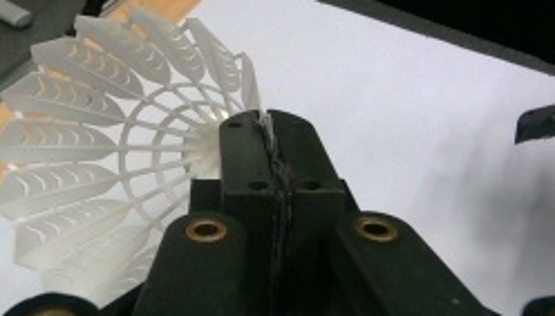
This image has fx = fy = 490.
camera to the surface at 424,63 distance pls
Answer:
about 52.7 centimeters
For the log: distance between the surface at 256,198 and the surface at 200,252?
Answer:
about 1.6 centimeters
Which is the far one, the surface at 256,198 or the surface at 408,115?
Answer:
the surface at 408,115
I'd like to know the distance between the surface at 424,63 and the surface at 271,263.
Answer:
about 48.2 centimeters
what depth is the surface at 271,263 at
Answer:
about 8.5 centimeters
